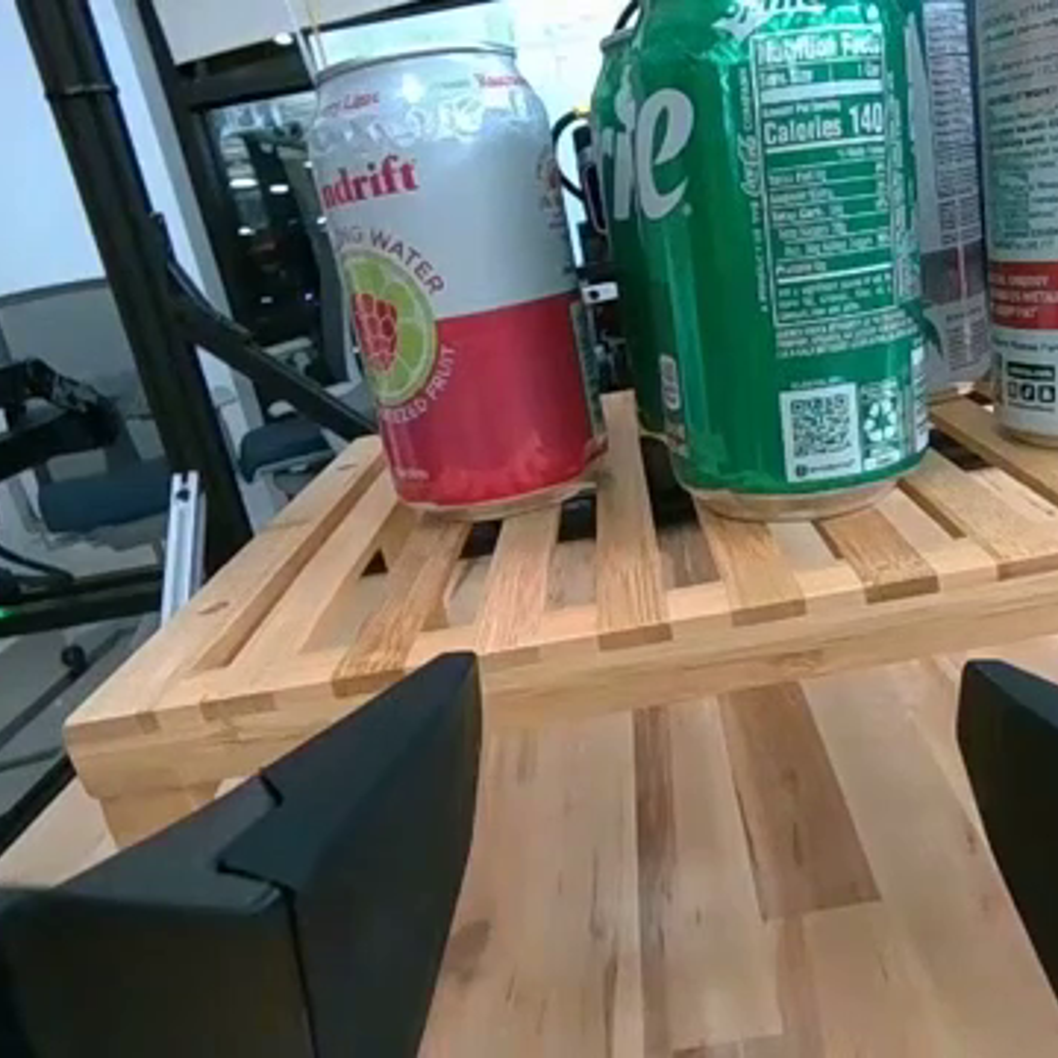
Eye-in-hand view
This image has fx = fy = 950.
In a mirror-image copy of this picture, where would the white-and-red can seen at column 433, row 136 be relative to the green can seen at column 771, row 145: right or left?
Right.
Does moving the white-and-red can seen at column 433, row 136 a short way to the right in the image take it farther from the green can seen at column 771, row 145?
No.
